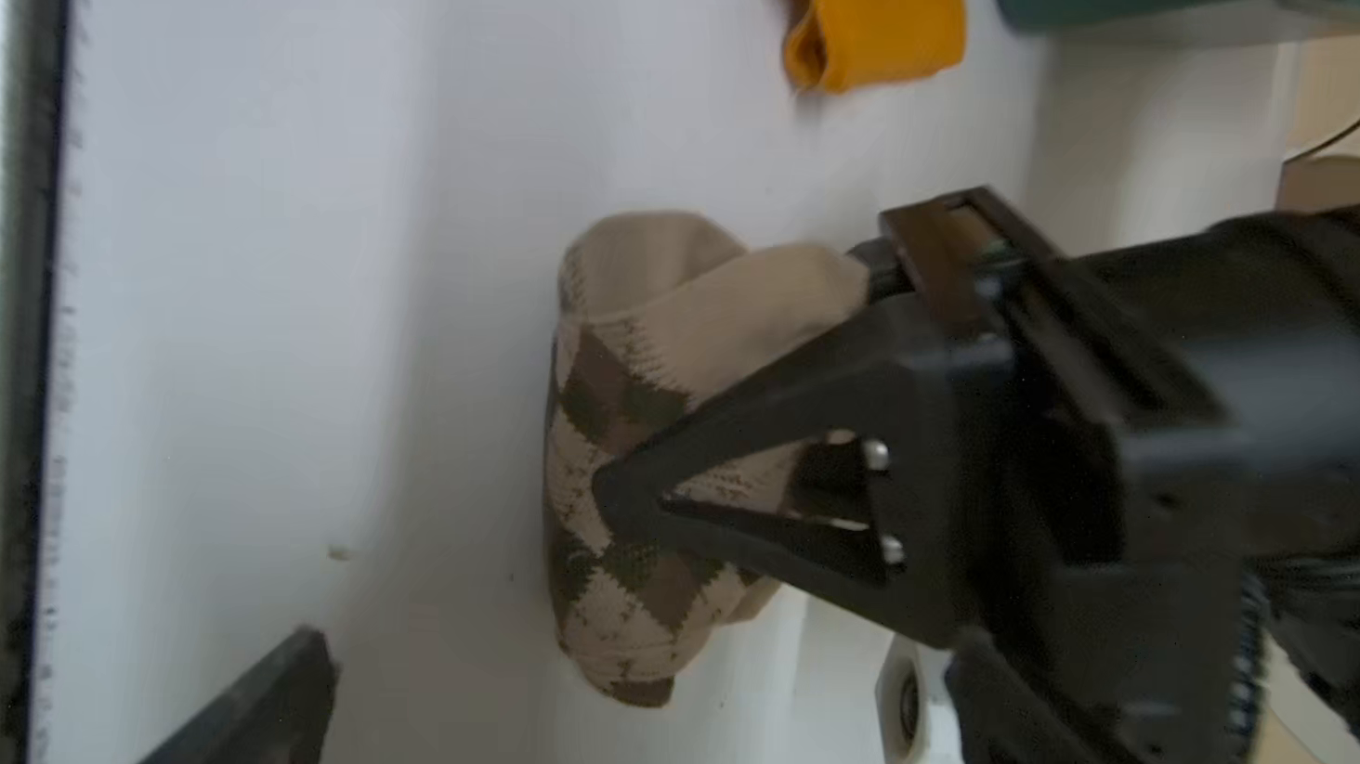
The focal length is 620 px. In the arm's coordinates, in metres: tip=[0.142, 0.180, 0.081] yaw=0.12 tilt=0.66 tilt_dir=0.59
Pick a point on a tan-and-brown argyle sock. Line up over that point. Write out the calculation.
Tan-and-brown argyle sock: pixel (645, 330)
Going straight down, the gripper lands at: (461, 484)
Gap right in the image ~ 0.024 m
Gap up in the image ~ 0.040 m
Image right, in the arm's axes = (cos(yaw), sin(yaw)) = (cos(0.12), sin(0.12)) = (0.993, 0.120)
Image up, in the arm's axes = (-sin(yaw), cos(yaw)) = (-0.120, 0.993)
Move = gap right * image right + gap up * image up = 0.024 * (0.993, 0.120) + 0.040 * (-0.120, 0.993) = (0.019, 0.043) m
Target = tip + move = (0.142, 0.180) + (0.019, 0.043) = (0.161, 0.223) m
Distance to move = sqrt(0.019**2 + 0.043**2) = 0.047 m
Lined up already (within 0.02 m)? 0.047 >= 0.02, so no
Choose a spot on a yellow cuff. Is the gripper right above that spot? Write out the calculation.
Yellow cuff: pixel (880, 29)
Going straight down, the gripper lands at: (461, 484)
Gap right in the image ~ 0.128 m
Gap up in the image ~ 0.111 m
Image right, in the arm's axes = (cos(yaw), sin(yaw)) = (cos(0.12), sin(0.12)) = (0.993, 0.120)
Image up, in the arm's axes = (-sin(yaw), cos(yaw)) = (-0.120, 0.993)
Move = gap right * image right + gap up * image up = 0.128 * (0.993, 0.120) + 0.111 * (-0.120, 0.993) = (0.114, 0.126) m
Target = tip + move = (0.142, 0.180) + (0.114, 0.126) = (0.256, 0.306) m
Distance to move = sqrt(0.114**2 + 0.126**2) = 0.170 m
Lined up (within 0.02 m)? 0.170 >= 0.02, so no
